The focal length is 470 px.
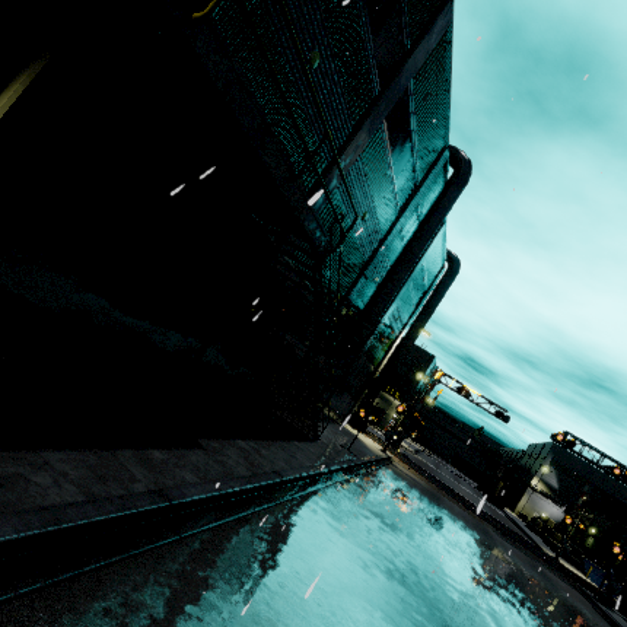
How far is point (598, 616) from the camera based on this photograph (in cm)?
2477

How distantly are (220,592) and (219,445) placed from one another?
16.3 feet

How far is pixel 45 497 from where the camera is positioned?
16.6ft

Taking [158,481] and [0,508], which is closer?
[0,508]

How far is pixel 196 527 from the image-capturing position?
6849mm

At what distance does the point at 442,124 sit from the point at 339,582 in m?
19.0

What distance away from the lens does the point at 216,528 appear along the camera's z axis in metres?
7.36

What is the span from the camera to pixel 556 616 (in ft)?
57.0

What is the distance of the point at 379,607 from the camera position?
8227mm

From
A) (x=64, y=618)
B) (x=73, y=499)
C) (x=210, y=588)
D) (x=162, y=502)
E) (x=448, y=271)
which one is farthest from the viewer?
(x=448, y=271)

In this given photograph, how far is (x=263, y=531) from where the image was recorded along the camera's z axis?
8326 mm

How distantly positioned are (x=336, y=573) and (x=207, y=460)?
10.5 ft

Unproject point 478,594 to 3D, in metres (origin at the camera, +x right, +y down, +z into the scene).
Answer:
(4.91, 8.22, 13.35)

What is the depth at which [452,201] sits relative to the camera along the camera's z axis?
2329cm

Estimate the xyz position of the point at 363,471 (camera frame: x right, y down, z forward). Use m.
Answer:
(2.41, 7.27, 21.41)

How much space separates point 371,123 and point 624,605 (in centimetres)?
3837

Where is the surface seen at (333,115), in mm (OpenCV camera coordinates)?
(610, -5607, 13202)

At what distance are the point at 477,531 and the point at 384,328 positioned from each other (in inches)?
541

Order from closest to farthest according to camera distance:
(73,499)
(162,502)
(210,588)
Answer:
(73,499)
(210,588)
(162,502)

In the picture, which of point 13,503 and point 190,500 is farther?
point 190,500

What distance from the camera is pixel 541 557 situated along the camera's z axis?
32579mm

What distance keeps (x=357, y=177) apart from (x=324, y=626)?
44.8 ft

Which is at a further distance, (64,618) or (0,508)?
(0,508)
